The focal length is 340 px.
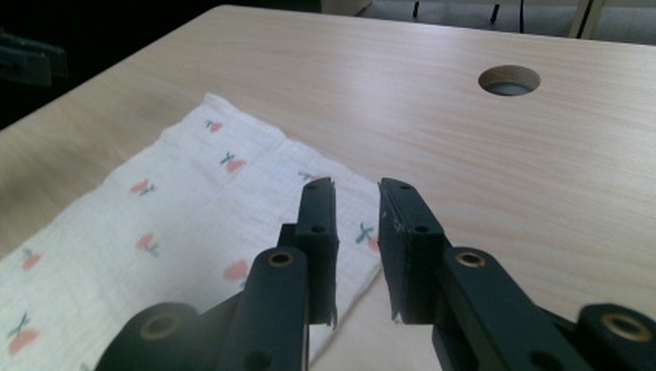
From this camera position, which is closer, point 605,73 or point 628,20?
point 605,73

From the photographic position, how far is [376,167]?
257mm

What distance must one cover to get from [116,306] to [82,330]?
0.024 meters

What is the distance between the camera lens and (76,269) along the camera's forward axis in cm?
25.4

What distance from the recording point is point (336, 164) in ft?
0.883

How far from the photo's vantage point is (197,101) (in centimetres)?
39.3

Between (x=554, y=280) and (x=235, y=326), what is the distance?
0.183 meters

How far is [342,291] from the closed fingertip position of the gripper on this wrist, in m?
0.100

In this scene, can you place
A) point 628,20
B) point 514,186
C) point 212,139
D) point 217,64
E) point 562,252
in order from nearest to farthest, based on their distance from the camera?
point 562,252, point 514,186, point 212,139, point 217,64, point 628,20

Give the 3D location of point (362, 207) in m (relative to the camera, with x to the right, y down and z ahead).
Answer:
(0.025, 0.015, 0.234)

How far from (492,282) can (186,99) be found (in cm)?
41.3

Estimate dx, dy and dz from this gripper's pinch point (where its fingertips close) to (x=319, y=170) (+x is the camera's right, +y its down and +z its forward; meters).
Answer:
(-0.015, -0.021, 0.156)

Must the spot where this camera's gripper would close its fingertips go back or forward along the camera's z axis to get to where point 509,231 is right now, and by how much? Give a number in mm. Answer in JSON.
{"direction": "forward", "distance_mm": 86}

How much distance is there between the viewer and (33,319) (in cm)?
23.2

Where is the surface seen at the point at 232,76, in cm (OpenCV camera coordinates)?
(-11.6, -13.7, 41.6)

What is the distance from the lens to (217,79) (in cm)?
41.9

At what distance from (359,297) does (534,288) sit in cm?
9.2

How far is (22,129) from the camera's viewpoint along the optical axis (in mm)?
455

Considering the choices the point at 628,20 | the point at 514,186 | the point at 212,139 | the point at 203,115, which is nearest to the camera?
the point at 514,186

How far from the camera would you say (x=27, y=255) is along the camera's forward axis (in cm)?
27.8

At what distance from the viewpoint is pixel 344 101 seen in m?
0.327

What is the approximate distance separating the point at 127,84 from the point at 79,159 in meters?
0.164

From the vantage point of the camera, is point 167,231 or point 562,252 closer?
point 562,252

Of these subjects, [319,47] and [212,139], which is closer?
[212,139]

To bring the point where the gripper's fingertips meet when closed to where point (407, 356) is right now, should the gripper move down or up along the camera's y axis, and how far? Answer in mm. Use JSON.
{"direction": "down", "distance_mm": 77}

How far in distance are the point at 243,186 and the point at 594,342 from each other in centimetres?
25.2

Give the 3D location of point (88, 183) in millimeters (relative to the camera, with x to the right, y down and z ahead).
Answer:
(-235, -3, 330)
